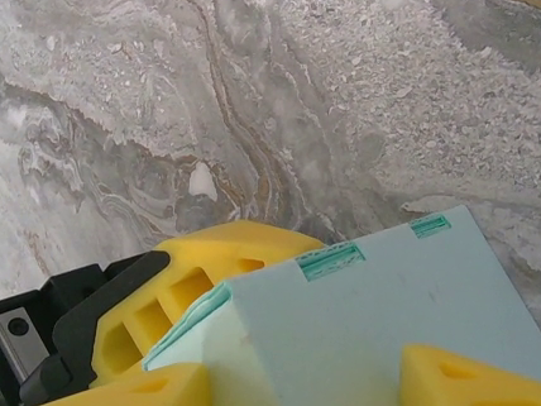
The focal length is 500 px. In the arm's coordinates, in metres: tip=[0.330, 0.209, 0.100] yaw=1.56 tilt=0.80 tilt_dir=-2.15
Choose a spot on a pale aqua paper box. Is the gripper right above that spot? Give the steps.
Pale aqua paper box: at (300, 339)
Going straight down, the gripper lands at: (300, 376)
Offset right in the image ≈ 0.002 m
Offset up in the image ≈ 0.008 m
Image right, in the arm's axes = (cos(yaw), sin(yaw)) = (cos(1.56), sin(1.56)) = (0.011, 1.000)
Image up, in the arm's axes = (-sin(yaw), cos(yaw)) = (-1.000, 0.011)
Move = offset right × image right + offset up × image up = 0.002 × (0.011, 1.000) + 0.008 × (-1.000, 0.011) = (-0.008, 0.002) m
Goal = tip + move = (0.330, 0.209) + (-0.008, 0.002) = (0.322, 0.211) m
Distance to move = √((-0.008)² + 0.002²) = 0.008 m
Lined up (within 0.02 m)? 0.008 < 0.02, so yes
